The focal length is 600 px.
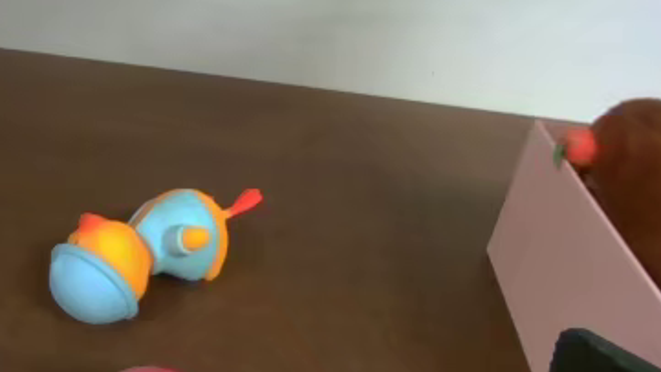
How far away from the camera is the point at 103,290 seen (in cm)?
29.4

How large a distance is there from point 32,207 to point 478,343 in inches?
11.69

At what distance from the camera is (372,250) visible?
1.349ft

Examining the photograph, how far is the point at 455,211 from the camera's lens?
46.9 centimetres

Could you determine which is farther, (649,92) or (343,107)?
(649,92)

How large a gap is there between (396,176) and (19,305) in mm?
300

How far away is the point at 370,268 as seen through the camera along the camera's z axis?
39.6 cm

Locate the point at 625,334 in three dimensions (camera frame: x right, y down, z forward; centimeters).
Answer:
(12.4, 6.2, 26.7)

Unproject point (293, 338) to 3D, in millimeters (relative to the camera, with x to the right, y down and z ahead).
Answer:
(-21, 84, 334)

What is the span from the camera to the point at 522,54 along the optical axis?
0.62 meters

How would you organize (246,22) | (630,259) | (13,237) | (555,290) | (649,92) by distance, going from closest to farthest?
(630,259), (555,290), (13,237), (246,22), (649,92)

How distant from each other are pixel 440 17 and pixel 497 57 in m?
0.07

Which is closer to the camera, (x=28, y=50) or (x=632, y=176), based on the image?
(x=632, y=176)

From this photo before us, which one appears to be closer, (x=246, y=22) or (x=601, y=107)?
(x=246, y=22)

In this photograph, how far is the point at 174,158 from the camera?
466 mm

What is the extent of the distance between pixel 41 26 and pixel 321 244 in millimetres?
401

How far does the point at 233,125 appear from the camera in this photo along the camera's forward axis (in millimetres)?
530

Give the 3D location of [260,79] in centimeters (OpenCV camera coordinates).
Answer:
(-7.5, -11.3, 62.3)

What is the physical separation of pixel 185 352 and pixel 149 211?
8.1 centimetres

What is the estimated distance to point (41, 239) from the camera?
36.2 centimetres

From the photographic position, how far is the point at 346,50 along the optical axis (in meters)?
0.61

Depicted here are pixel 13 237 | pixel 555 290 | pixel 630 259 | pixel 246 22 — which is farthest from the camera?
pixel 246 22

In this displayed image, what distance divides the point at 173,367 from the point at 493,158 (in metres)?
0.36
